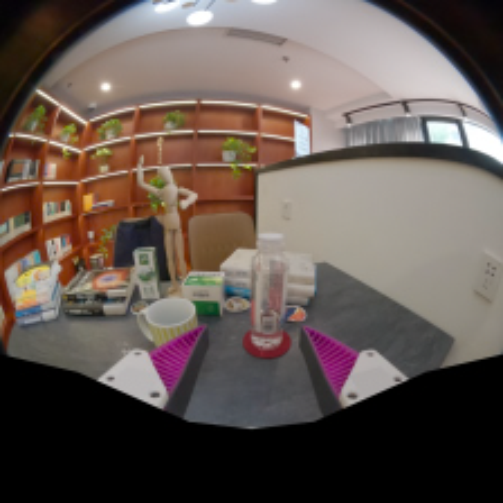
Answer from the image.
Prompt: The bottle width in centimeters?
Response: 4.9cm

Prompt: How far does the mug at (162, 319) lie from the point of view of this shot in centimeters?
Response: 27.6cm

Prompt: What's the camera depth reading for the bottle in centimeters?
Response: 27.0cm

